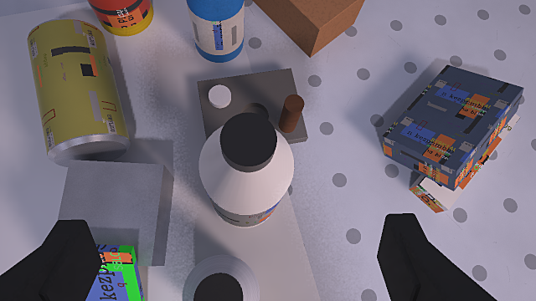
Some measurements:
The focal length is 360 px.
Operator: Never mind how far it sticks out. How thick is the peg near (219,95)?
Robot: ~2 cm.
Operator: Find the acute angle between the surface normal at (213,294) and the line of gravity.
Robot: ~0 degrees.
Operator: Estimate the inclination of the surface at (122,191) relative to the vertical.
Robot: ~90 degrees.
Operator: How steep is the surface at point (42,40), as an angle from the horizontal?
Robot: ~19 degrees.
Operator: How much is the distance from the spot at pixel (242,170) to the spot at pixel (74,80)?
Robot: ~19 cm.
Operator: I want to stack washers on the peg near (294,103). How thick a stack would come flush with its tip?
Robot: ~5 cm.
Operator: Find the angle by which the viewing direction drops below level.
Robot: ~72 degrees.
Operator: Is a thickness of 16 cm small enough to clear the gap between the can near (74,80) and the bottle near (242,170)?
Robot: No.
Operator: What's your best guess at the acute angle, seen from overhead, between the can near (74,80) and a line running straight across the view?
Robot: ~71 degrees.
